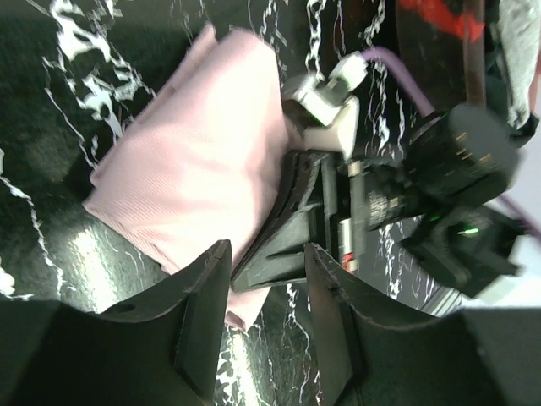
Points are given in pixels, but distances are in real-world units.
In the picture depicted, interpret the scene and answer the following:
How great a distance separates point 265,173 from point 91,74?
0.132 m

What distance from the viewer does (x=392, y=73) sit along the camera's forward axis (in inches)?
17.33

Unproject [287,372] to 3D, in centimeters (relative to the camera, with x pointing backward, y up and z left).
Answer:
(-37.1, -18.8, -1.8)

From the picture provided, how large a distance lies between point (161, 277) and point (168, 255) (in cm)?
5.6

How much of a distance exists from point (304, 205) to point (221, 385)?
19.2 cm

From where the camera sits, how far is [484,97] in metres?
0.355

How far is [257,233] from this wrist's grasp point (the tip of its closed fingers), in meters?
0.108

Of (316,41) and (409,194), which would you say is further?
(316,41)

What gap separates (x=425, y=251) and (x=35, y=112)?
0.975 feet

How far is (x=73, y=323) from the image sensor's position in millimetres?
37

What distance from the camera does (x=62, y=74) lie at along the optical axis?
19.1cm

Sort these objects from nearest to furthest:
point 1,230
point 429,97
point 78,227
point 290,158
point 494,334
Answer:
1. point 494,334
2. point 1,230
3. point 78,227
4. point 290,158
5. point 429,97

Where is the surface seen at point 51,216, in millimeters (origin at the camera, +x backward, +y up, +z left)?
(-196, -6, 132)

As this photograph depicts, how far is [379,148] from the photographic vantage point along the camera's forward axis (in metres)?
0.441

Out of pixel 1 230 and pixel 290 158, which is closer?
pixel 1 230

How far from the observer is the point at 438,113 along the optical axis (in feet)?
0.838

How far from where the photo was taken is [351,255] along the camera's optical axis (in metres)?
0.259

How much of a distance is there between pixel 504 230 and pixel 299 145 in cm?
18.8

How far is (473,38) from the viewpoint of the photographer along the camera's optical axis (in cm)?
33.9

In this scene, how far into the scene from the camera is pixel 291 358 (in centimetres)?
37.1

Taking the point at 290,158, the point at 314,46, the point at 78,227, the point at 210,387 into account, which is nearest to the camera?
the point at 210,387

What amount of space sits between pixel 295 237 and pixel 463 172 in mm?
130

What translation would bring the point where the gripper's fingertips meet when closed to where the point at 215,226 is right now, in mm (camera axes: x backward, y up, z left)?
(-73, 6, 36)

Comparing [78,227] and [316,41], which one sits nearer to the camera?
[78,227]

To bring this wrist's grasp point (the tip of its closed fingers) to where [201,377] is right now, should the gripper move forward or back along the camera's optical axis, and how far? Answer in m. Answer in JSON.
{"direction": "back", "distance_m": 0.063}

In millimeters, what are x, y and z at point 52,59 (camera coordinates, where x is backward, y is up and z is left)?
(-186, 84, 125)

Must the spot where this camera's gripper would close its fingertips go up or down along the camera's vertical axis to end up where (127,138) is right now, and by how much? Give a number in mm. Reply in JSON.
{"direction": "up", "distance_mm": 59}
